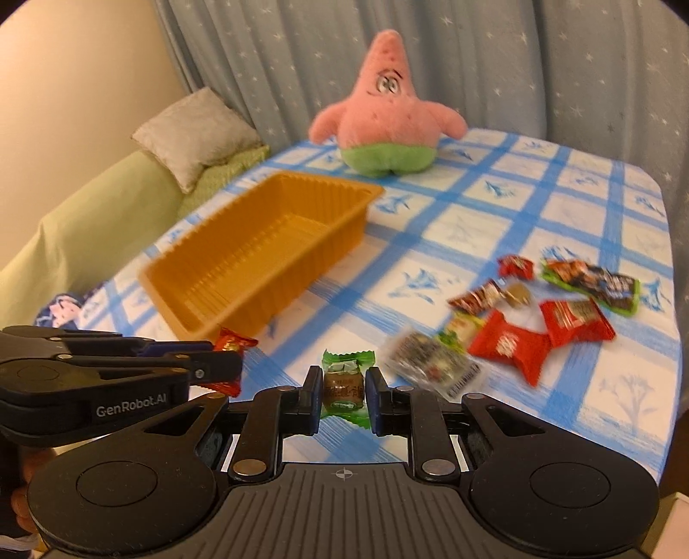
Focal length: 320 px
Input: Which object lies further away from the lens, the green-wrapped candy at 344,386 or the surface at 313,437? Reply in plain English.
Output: As for the green-wrapped candy at 344,386 and the surface at 313,437, the farther away is the surface at 313,437.
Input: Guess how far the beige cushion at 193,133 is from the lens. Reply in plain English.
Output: Seen from the camera, the beige cushion at 193,133 lies at a depth of 108.1 centimeters.
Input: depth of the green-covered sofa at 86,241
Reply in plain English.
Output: From the viewpoint of this photo, the green-covered sofa at 86,241 is 98.1 centimeters away.
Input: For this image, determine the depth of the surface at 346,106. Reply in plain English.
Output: The surface at 346,106 is at a depth of 43.2 centimeters.
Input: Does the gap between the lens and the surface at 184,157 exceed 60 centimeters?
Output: Yes.
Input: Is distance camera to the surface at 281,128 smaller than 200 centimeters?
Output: Yes.
